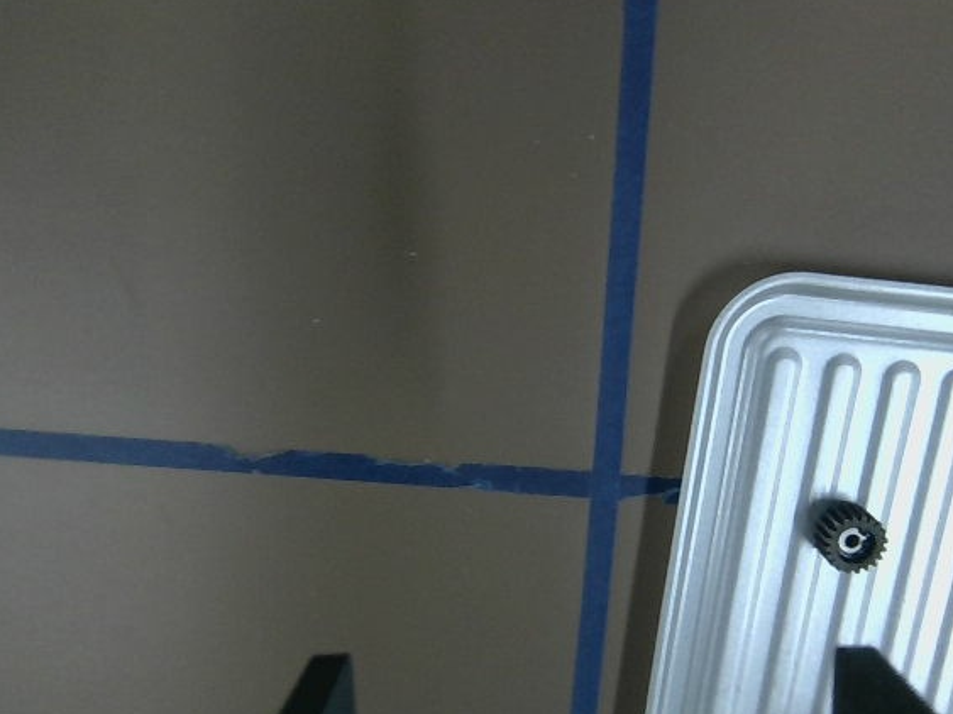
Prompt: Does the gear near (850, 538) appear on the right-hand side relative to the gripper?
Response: yes

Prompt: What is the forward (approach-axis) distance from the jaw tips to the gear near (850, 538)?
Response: around 4.4 in

